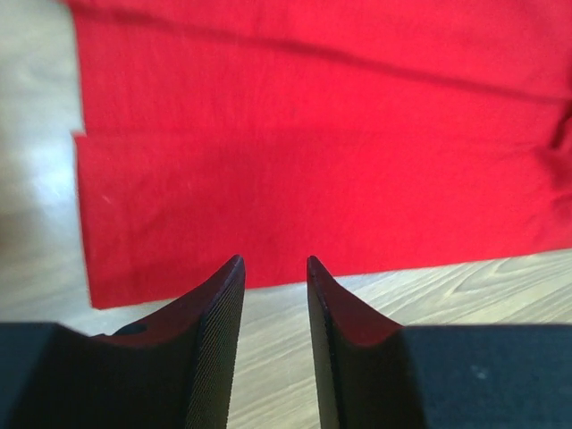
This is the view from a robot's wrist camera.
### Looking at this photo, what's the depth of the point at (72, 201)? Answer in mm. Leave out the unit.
186

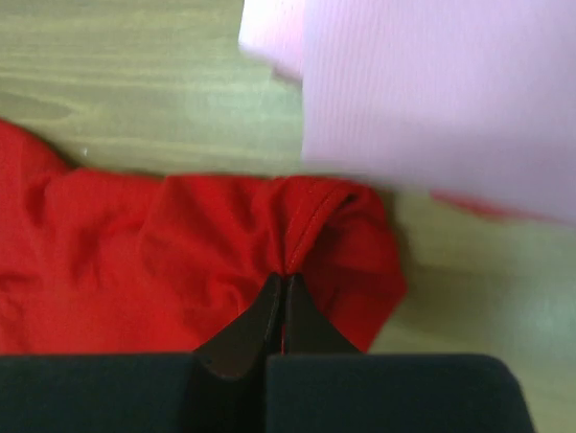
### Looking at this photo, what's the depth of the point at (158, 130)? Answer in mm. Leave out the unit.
187

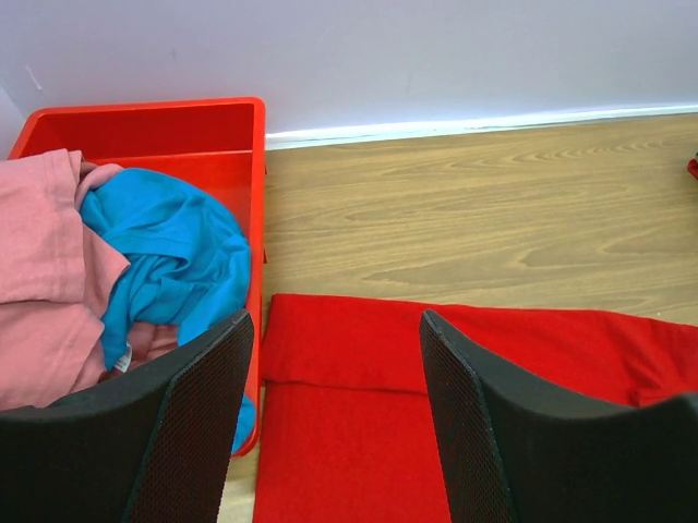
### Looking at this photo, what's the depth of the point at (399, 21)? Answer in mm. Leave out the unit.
526

